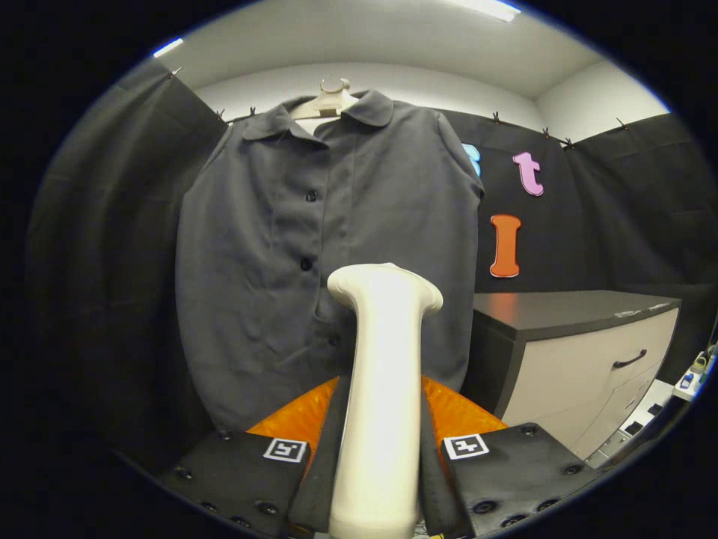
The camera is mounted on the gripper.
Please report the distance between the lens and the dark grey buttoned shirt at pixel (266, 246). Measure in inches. 12.4 in.
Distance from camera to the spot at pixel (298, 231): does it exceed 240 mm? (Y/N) Y.
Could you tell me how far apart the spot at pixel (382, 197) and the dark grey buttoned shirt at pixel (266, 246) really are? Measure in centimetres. 17.3 cm.
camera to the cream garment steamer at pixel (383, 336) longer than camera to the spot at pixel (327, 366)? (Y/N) N.
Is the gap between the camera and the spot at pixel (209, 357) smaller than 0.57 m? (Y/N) Y.
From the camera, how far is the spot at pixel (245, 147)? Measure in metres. 0.334 m.
